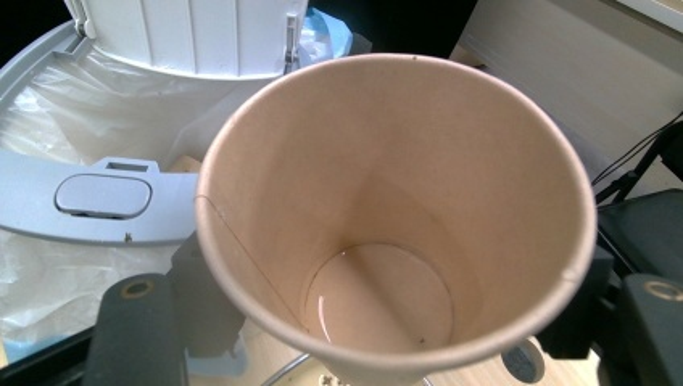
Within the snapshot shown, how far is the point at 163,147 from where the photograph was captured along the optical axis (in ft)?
1.14

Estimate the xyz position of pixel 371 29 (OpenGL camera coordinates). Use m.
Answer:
(0.123, 0.661, -1.415)

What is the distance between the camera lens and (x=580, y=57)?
1.30 metres

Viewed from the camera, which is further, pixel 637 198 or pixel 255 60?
pixel 637 198

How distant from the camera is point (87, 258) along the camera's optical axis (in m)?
0.17

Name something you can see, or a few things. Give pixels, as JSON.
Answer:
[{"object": "cup", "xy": [395, 209]}]

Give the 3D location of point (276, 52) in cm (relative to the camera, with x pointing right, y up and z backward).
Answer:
(-4.8, 10.5, -26.1)

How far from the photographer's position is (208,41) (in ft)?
0.84

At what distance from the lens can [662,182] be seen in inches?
45.77

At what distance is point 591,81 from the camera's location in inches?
51.24

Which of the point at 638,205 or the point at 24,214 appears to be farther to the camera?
the point at 638,205

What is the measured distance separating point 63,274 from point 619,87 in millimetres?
1606

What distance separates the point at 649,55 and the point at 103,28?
1.51 m

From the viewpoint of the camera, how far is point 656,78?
3.754 ft

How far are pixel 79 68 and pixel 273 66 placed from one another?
13.5cm

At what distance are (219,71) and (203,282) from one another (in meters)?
0.24

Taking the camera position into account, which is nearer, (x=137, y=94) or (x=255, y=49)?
(x=255, y=49)

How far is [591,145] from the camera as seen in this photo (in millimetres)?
1387
